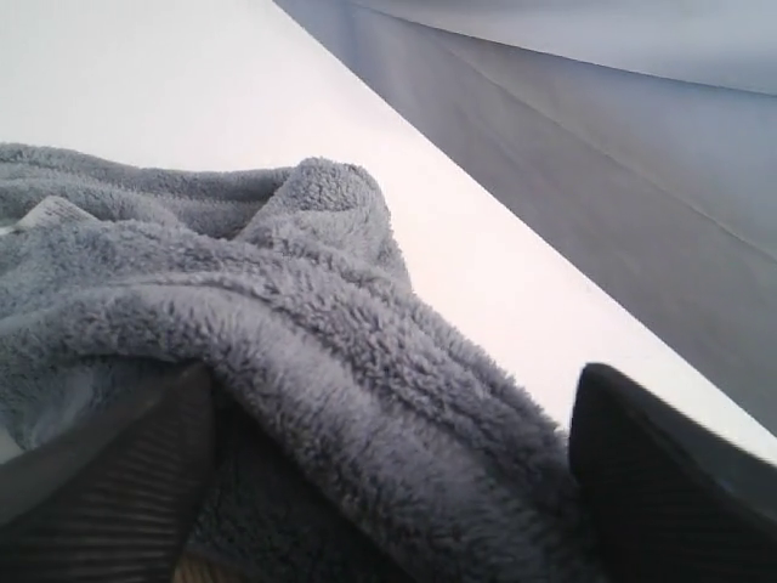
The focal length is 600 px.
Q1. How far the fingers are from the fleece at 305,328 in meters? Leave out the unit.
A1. 0.031

